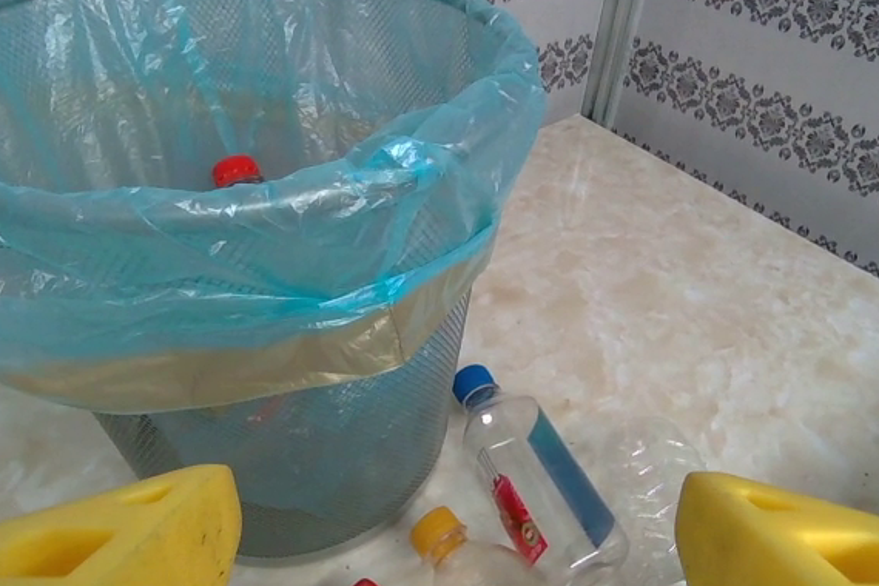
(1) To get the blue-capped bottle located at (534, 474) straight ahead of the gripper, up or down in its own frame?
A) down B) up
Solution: A
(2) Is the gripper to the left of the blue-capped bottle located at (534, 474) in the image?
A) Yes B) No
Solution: A
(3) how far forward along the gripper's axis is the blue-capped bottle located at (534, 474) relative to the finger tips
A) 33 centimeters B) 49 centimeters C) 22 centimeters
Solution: C
